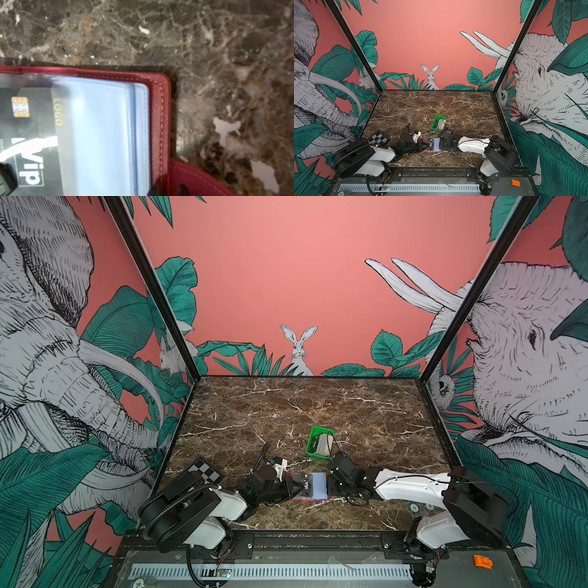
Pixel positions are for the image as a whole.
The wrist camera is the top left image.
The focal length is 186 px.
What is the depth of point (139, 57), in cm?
9.5
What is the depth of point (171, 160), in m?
0.095
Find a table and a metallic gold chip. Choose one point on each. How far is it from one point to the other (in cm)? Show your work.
Table: pixel (276, 32), depth ≈ 7.2 cm
Metallic gold chip: pixel (20, 108), depth ≈ 10.5 cm
Gap in the image plane ≈ 12.9 cm
Depth gap = 10.5 − 7.2 = 3.3 cm
Distance = √(gap in the image plane² + depth gap²) = √(12.9² + 3.3²) = 13.3 cm
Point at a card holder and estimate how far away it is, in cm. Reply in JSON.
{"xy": [161, 118], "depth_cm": 8.8}
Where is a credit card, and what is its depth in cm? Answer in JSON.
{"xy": [18, 147], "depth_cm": 10.8}
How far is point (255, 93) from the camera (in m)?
0.078
